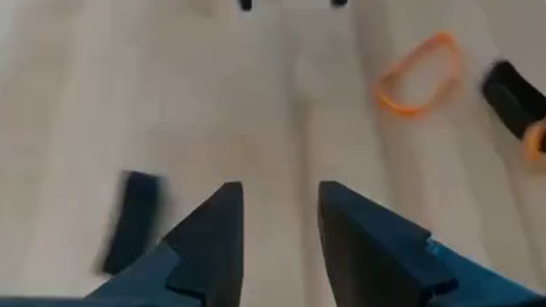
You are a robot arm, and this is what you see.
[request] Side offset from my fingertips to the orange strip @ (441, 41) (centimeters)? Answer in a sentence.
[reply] The TCP must translate sideways to align with the orange strip @ (441, 41), by 12.4 cm right.
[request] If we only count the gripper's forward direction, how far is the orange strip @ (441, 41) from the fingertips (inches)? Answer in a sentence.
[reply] In the gripper's forward direction, the gap from the tips to the orange strip @ (441, 41) measures 8.1 in.
